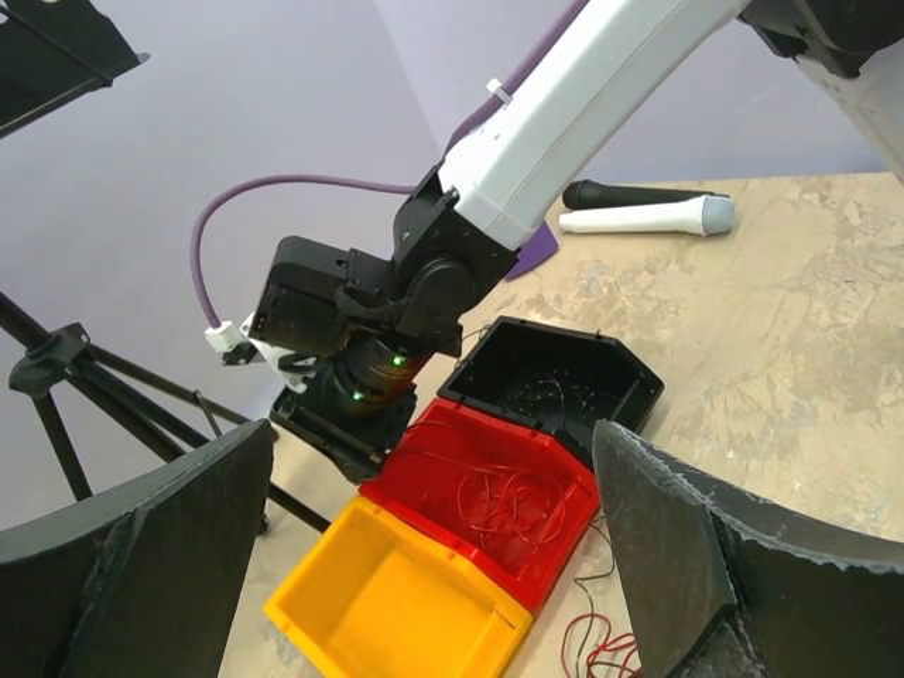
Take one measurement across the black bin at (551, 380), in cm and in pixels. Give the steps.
Real size ≈ 18.3 cm
Edge pixels: (478, 343), (643, 423)
Size in the image = √((643 - 478)² + (423 - 343)²) = 183 px
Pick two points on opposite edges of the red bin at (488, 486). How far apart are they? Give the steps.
Real size ≈ 11.9 cm
Edge pixels: (450, 547), (533, 429)
Size in the image = √((533 - 450)² + (547 - 429)²) = 144 px
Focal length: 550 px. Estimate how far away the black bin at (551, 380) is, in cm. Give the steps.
Depth = focal length · real size / size in the image = 550 · 18.3 / 183 = 55.0 cm
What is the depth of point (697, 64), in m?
0.702
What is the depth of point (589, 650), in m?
0.406
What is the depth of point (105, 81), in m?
0.398
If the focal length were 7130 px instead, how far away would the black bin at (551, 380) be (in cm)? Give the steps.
Depth = focal length · real size / size in the image = 7130 · 18.3 / 183 = 713.0 cm
